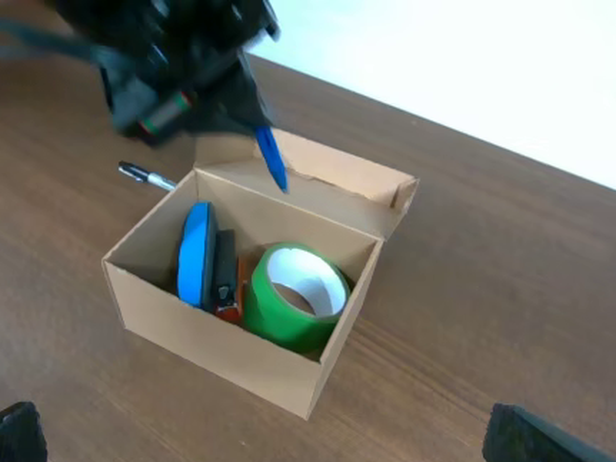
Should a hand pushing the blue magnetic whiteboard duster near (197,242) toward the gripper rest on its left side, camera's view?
yes
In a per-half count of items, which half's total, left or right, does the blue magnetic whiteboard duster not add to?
right
